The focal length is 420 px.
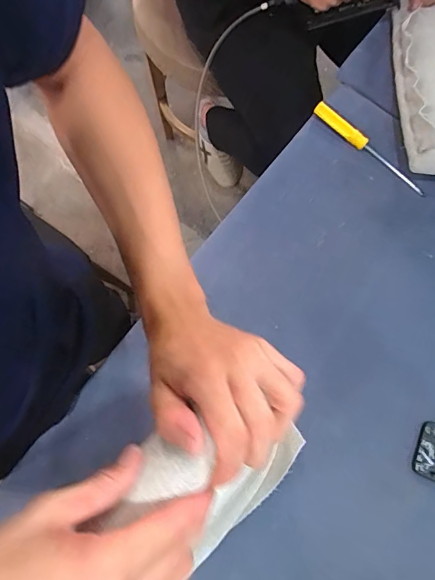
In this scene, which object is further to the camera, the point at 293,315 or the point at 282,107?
the point at 282,107

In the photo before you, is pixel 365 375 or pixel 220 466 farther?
pixel 365 375

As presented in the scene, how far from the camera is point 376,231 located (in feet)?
2.31

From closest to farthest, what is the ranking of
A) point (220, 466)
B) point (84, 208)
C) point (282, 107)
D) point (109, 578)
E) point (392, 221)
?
point (109, 578), point (220, 466), point (392, 221), point (282, 107), point (84, 208)

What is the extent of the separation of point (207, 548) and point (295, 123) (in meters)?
0.87

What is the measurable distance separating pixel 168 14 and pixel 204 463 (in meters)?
1.05

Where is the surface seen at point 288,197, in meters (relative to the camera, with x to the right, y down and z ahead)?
(0.124, -0.162, 0.707)

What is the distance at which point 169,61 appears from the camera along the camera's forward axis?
1.04m

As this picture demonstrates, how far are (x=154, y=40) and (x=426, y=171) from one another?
2.440ft

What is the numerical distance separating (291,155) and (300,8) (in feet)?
1.00

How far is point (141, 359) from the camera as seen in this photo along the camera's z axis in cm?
68.2

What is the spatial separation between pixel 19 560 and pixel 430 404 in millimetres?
621

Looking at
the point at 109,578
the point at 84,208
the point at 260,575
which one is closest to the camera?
the point at 109,578

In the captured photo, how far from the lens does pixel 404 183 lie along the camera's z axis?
726mm

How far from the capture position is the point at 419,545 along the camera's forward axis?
605 mm

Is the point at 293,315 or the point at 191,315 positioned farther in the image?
the point at 293,315

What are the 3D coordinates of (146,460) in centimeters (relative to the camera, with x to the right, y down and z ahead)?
(-4.5, 11.2, 28.9)

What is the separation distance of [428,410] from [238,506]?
32.8 centimetres

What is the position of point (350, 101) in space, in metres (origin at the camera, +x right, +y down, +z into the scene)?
(0.259, -0.369, 0.781)

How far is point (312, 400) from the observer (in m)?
0.66

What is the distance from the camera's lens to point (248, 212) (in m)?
0.70

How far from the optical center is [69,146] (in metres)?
0.38

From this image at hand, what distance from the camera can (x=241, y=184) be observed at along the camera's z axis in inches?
57.51
